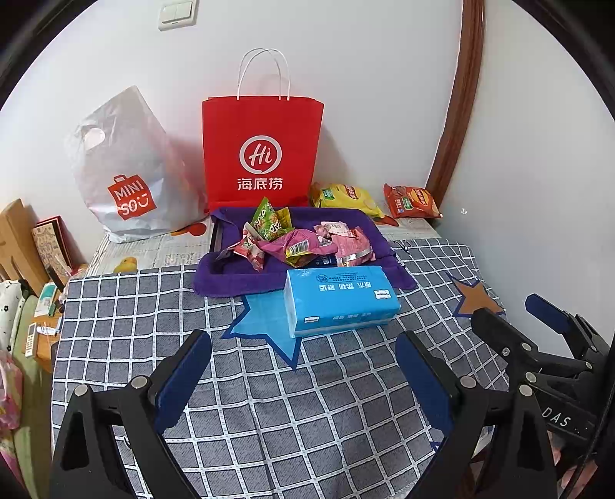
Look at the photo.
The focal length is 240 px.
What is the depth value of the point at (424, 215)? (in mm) It's roughly 650 mm from the lens.
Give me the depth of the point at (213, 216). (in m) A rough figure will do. 0.47 m from the camera.
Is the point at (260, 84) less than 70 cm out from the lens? Yes
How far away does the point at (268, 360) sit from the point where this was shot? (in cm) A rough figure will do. Its depth is about 30 cm.
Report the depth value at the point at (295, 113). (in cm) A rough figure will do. I'd estimate 38 cm.
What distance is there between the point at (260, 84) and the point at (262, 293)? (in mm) Straight line: 465 mm.
